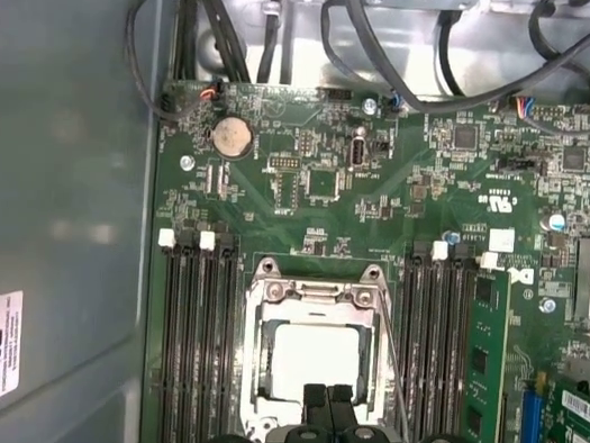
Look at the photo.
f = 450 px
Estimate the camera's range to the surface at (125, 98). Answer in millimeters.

202

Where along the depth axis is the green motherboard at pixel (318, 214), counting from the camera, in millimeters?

236

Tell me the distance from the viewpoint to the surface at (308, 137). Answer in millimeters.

237

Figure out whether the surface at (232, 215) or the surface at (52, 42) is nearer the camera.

surface at (52, 42)

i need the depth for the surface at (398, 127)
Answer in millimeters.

236

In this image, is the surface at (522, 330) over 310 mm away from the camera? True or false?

false

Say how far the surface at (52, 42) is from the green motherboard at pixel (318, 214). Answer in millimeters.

140

